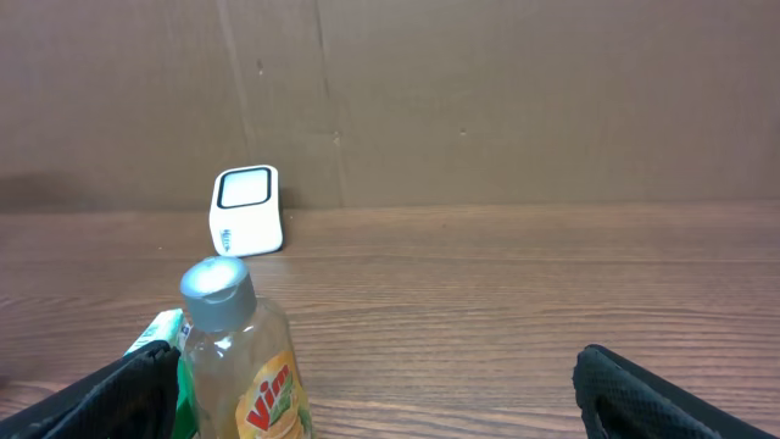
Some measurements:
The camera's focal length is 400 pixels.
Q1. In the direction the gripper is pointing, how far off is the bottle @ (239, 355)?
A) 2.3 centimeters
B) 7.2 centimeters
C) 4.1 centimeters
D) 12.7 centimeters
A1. B) 7.2 centimeters

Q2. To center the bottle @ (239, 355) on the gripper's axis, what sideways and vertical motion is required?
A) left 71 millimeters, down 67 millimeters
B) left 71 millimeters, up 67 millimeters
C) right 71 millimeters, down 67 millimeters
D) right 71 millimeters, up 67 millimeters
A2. A) left 71 millimeters, down 67 millimeters

